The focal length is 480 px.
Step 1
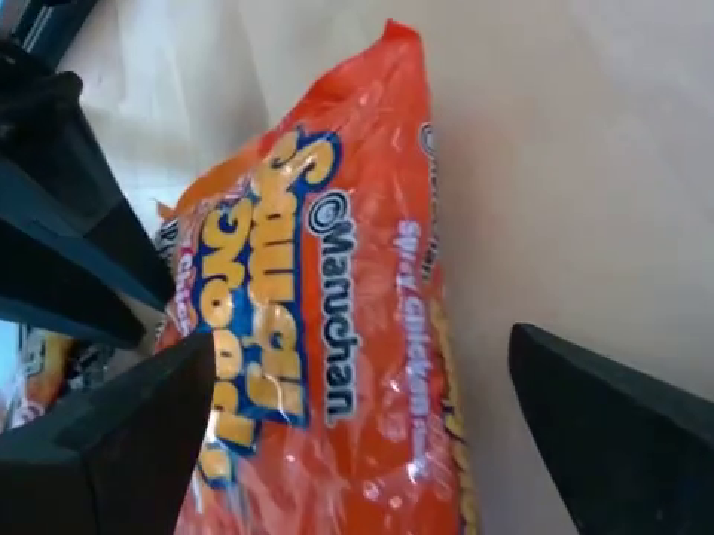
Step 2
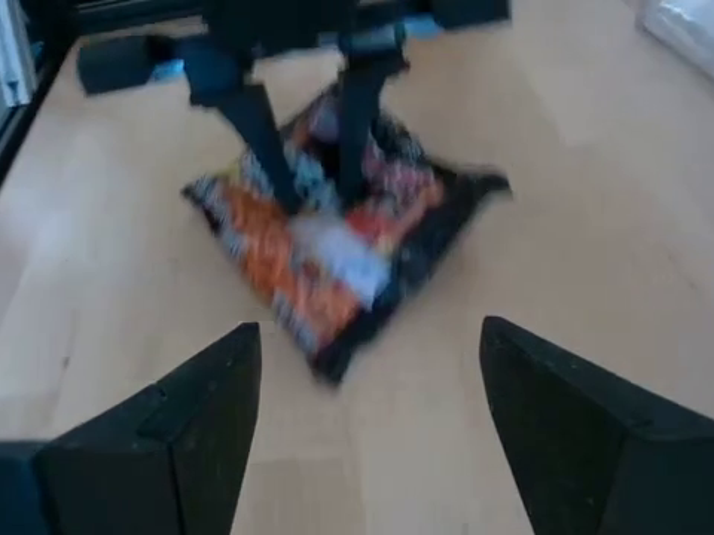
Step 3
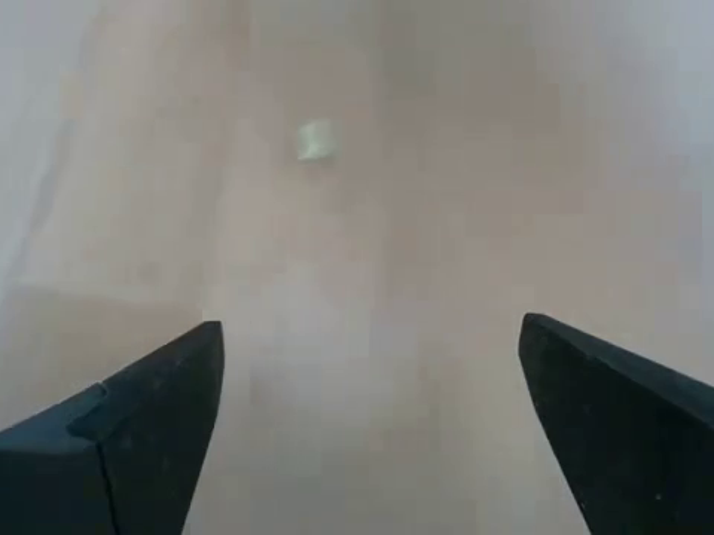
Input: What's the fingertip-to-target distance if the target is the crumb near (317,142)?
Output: About 6.5 centimeters
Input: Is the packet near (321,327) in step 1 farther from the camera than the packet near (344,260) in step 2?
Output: No
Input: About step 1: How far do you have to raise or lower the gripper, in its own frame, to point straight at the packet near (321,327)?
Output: Up 0.8 centimeters
